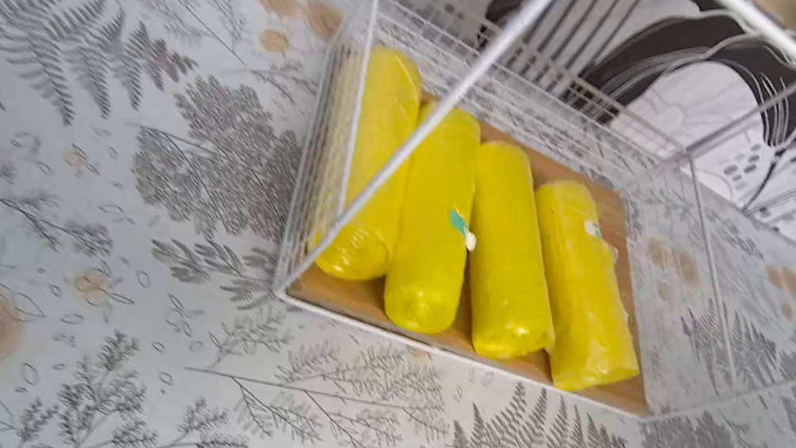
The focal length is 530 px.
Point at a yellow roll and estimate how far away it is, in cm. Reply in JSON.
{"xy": [596, 346], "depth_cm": 33.8}
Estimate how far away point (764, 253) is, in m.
0.62
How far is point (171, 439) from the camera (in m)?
0.25
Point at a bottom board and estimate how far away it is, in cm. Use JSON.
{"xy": [353, 299], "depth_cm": 31.5}
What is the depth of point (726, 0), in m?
0.13
